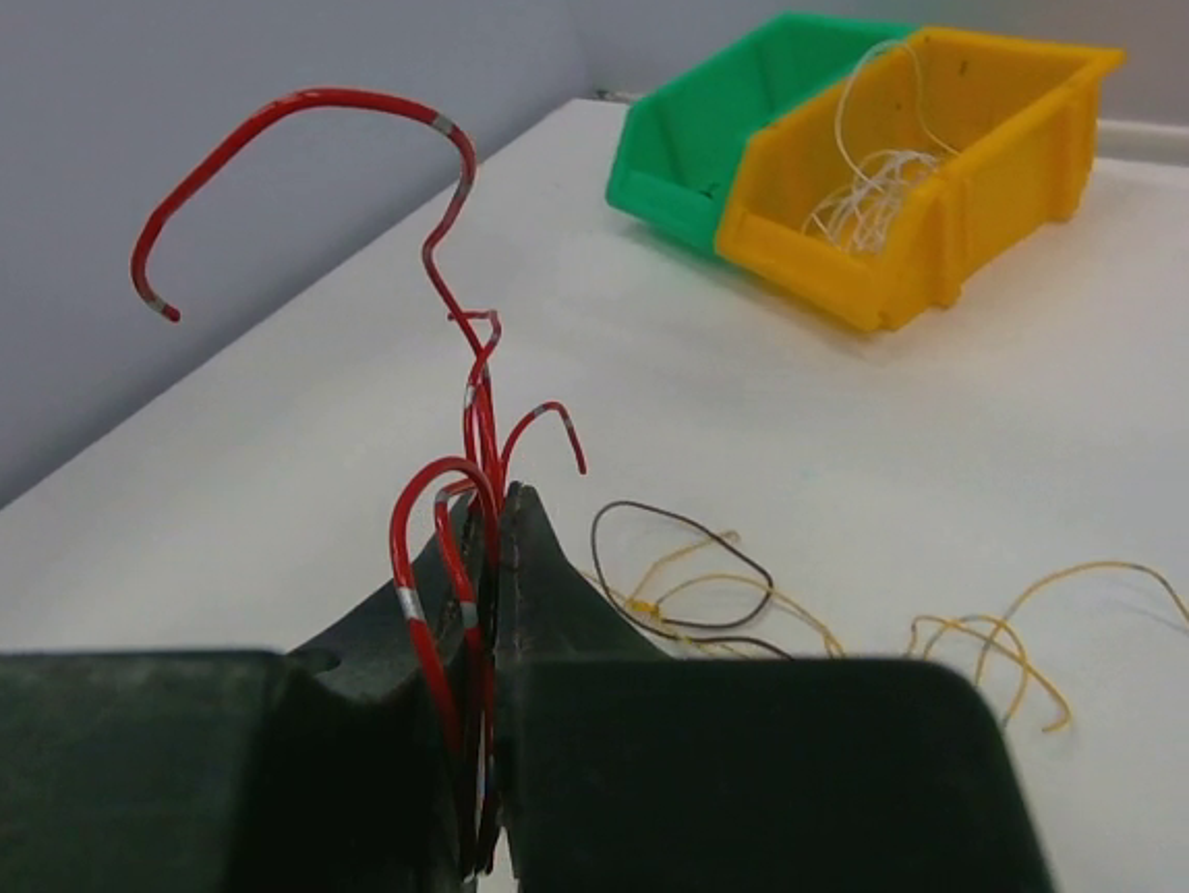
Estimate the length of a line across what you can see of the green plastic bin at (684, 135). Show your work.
Actual span: about 18.3 cm
Edge pixels: (640, 217), (817, 17)
Span in pixels = sqrt((817 - 640)^2 + (217 - 17)^2) = 267 px
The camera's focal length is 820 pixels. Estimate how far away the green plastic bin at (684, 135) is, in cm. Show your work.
Depth = focal length * actual span / span in pixels = 820 * 18.3 / 267 = 56.2 cm
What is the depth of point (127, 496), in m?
0.567
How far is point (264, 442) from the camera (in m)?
0.556
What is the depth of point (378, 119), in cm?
72.0
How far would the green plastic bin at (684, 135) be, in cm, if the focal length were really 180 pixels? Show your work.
Depth = focal length * actual span / span in pixels = 180 * 18.3 / 267 = 12.3 cm
